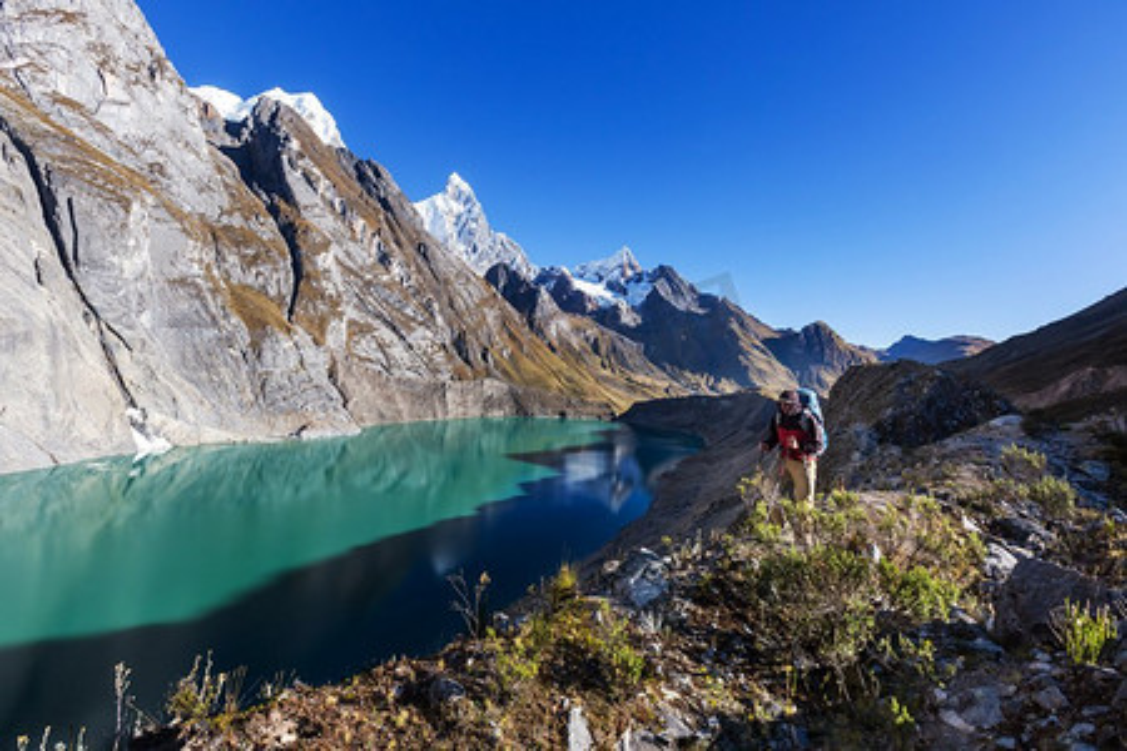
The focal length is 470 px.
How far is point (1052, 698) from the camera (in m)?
3.549
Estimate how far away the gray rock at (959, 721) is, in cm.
382.2
